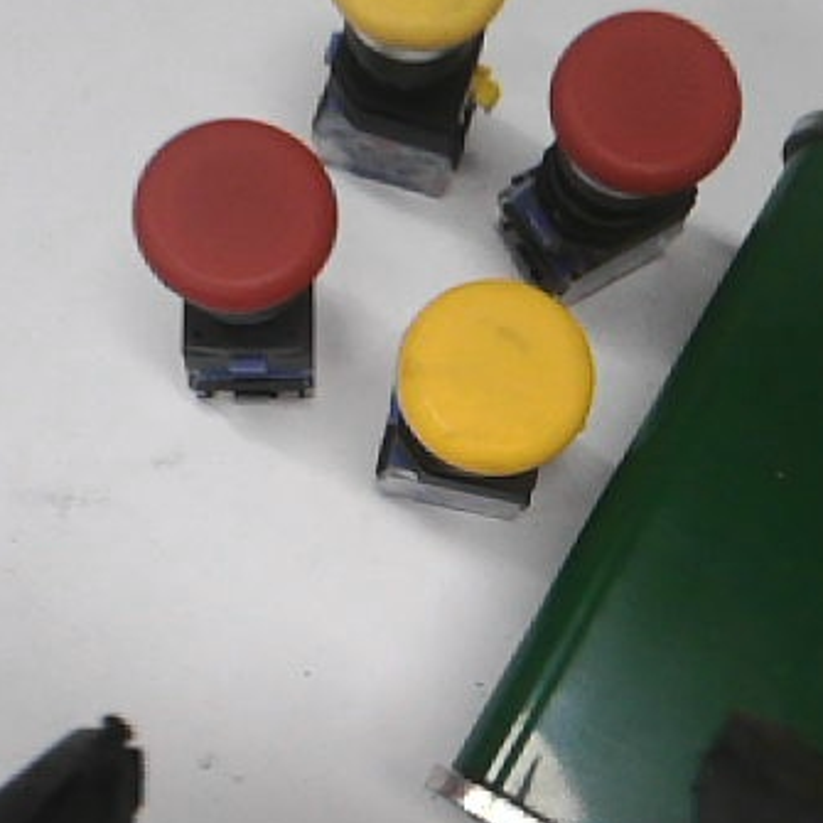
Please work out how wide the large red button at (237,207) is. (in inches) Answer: 1.5 inches
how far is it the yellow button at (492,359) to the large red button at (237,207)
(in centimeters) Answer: 5.6 centimeters
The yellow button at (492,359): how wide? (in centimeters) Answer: 3.7 centimeters
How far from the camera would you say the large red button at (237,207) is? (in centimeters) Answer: 22.8 centimeters
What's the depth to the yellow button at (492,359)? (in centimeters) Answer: 23.0 centimeters
